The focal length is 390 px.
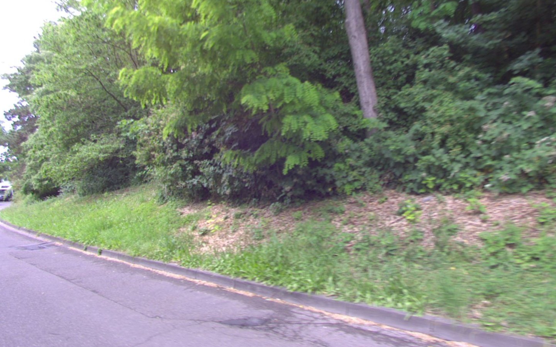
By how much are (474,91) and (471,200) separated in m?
1.99

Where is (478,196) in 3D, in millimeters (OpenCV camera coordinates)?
(3190, 356, 6189)

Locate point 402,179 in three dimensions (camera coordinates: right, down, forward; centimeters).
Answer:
(236, 11, 734)

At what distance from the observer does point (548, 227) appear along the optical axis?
16.4 ft

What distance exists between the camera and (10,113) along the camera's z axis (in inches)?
1195

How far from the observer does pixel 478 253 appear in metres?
5.01

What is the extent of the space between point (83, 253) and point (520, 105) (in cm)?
1010

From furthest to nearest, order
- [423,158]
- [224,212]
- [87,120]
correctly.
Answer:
[87,120] > [224,212] > [423,158]

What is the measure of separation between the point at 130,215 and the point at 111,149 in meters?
4.74

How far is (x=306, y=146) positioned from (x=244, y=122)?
210cm

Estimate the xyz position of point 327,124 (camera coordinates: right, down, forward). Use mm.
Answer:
(877, -836, 6898)

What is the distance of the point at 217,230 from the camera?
8.16m

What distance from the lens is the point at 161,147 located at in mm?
10818

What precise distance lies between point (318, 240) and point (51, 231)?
1082 cm

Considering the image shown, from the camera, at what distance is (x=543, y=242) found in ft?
15.6

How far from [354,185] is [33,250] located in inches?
372

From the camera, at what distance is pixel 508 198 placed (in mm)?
5985

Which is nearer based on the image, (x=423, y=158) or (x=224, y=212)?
(x=423, y=158)

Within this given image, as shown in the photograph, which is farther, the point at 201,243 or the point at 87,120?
the point at 87,120

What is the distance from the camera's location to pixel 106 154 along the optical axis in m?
16.0

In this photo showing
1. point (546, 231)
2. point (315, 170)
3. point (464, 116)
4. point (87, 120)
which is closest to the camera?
point (546, 231)

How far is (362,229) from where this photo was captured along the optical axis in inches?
260

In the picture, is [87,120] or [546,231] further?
[87,120]
